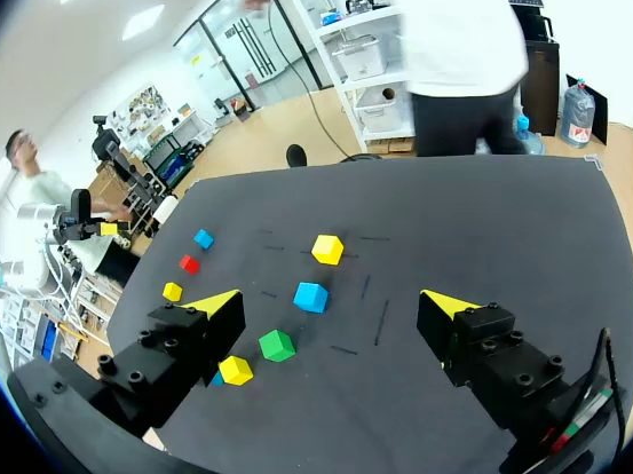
Suppose the planner mirrors the frame horizontally. Which side, right or left, holds the red cube at <188, 263>? -> right
Suppose the camera were aimed squarely at the red cube at <188, 263>. Which way, left or right, should it pan to center the blue cube at <310, 298>? -> right
